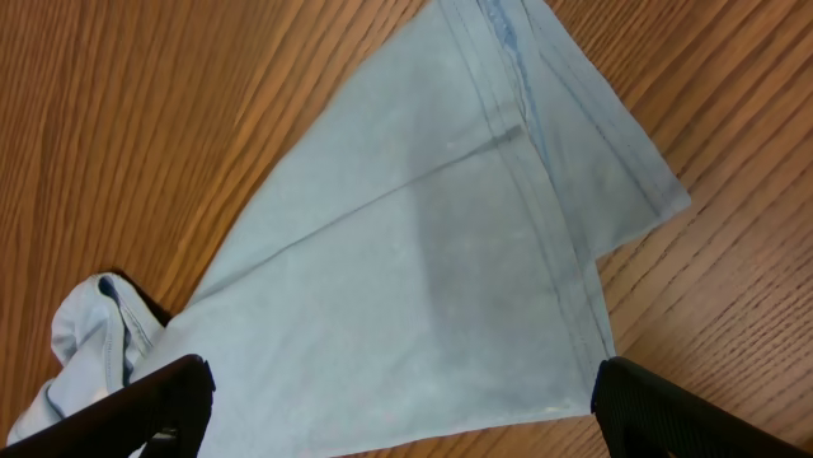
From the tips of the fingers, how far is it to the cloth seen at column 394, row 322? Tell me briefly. Roughly 15.4 centimeters.
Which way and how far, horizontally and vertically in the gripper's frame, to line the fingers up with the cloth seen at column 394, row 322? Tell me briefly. Shift 0.6 centimeters left and 8.3 centimeters down.
